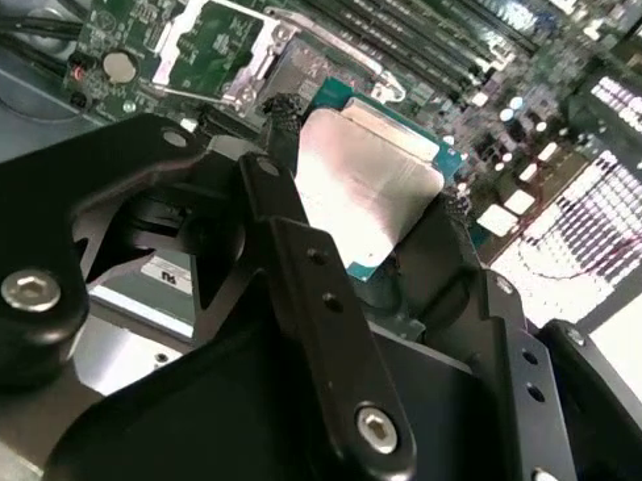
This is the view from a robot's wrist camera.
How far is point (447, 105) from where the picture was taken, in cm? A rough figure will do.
around 34 cm
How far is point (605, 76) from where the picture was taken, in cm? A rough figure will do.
around 31 cm
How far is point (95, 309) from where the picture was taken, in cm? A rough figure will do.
around 24 cm
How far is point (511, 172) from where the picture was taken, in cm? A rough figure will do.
around 35 cm
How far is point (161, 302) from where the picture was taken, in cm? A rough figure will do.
around 25 cm
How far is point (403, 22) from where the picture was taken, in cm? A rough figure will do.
around 31 cm
